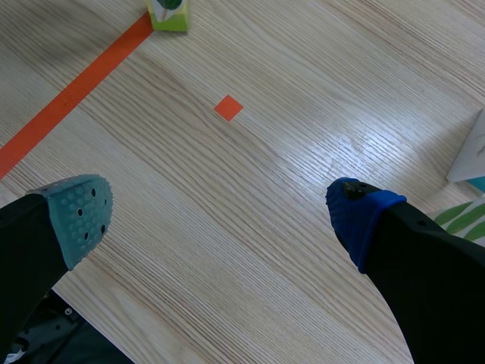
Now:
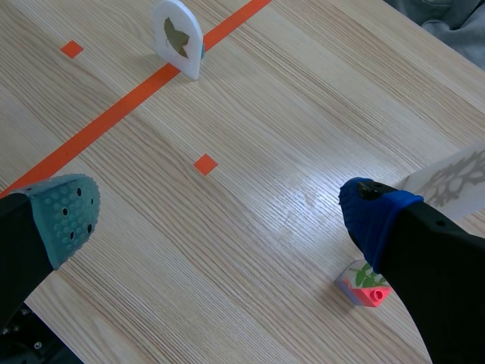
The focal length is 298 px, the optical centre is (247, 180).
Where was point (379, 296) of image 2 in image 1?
hidden
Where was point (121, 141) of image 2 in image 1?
[126, 85]
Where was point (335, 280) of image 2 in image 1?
hidden
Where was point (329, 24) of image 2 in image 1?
out of view
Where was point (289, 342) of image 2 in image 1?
[339, 311]
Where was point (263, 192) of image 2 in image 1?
[300, 137]
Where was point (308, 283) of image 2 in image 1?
hidden
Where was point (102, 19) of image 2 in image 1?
out of view
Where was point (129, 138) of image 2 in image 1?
[135, 81]
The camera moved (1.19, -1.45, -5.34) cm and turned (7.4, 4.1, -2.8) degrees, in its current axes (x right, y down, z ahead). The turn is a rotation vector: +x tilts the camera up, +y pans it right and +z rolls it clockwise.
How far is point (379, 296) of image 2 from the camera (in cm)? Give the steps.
Match in image 1: hidden, so can't triangulate
Depth ≈ 26.4 cm
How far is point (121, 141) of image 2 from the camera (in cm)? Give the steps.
Match in image 1: (126, 85)
Lens distortion: small
Corrected for the turn = (126, 85) rotated by (-7.4, -4.1, 2.8) degrees = (109, 117)
Parallax in y = 117 - 141 = -24 px
Pixels from centre = 117 - 180 = -63 px
Depth = (focal length · move down - pixels from centre · move ahead) / parallax = (298 · (-1.45) - (-63) · (-5.34)) / (-24) = (-432.1 - 336.42) / (-24) = -768.52 / (-24) = 32.0 cm
